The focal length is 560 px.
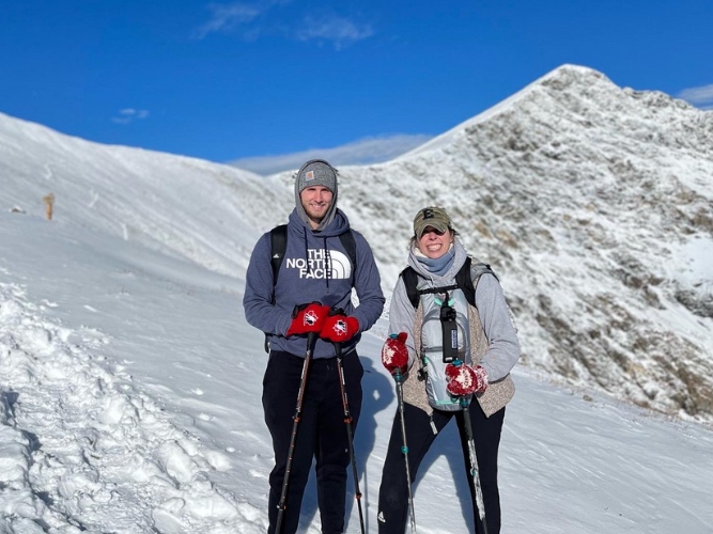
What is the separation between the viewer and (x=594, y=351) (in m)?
33.7

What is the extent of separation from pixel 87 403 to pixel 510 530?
4.63 metres

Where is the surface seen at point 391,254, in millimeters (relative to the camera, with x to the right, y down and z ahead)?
(2648, -922, 41662)

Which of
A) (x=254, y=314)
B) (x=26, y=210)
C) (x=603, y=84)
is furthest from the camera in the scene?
(x=603, y=84)

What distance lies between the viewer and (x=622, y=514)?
21.7ft

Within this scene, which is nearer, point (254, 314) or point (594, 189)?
point (254, 314)

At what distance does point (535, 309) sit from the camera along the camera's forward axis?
120ft

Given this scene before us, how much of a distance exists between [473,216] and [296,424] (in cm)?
4284

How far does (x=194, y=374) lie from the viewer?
7.43 metres

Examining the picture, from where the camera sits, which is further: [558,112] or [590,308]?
[558,112]

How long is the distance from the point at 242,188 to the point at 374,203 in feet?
35.5

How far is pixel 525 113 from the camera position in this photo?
54607 mm

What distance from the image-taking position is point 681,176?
48.2m

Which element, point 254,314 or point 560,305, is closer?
point 254,314

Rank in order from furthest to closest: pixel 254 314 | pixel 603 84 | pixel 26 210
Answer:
pixel 603 84 → pixel 26 210 → pixel 254 314

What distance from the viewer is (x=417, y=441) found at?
450cm

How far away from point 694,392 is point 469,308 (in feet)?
109

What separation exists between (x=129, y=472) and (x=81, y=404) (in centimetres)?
148

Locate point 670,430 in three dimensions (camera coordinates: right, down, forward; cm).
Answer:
(636, 332, 1118)

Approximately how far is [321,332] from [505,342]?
4.68 feet

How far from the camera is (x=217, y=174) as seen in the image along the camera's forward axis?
153 feet

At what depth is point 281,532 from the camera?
164 inches

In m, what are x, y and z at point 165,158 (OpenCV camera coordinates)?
(-15.80, -8.96, 46.08)
